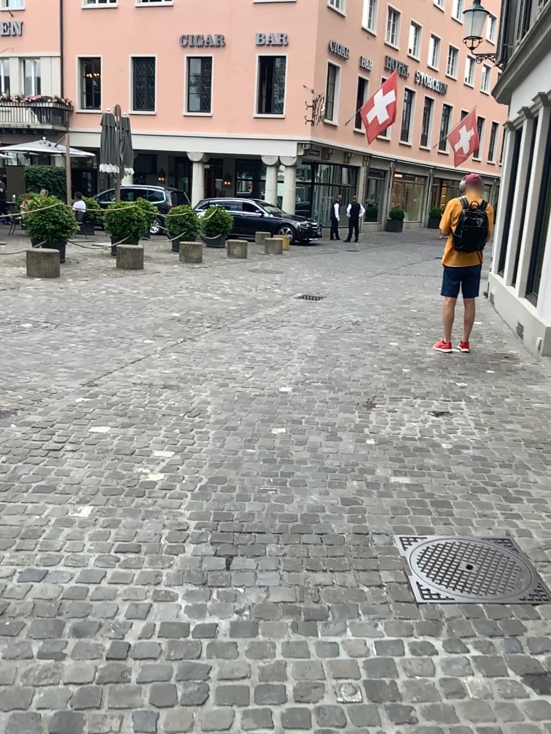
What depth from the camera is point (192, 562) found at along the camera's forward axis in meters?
2.78

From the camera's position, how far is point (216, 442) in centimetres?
411

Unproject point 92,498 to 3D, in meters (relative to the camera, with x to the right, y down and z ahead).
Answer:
(-0.84, 0.61, 3.31)

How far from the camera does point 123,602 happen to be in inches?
98.2

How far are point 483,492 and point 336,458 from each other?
31.9 inches

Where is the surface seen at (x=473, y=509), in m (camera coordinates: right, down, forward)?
(0.93, 0.67, 3.32)

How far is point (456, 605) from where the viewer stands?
2522 millimetres

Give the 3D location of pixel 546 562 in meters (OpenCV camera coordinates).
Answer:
(1.09, 0.79, 2.84)

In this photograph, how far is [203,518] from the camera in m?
3.15

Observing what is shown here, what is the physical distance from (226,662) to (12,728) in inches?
24.3

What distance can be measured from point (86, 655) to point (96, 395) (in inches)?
107

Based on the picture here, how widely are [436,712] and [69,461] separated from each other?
236 centimetres

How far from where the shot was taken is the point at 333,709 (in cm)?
198

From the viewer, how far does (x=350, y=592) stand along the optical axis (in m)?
2.60

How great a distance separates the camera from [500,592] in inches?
103

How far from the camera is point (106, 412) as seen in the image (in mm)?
4468
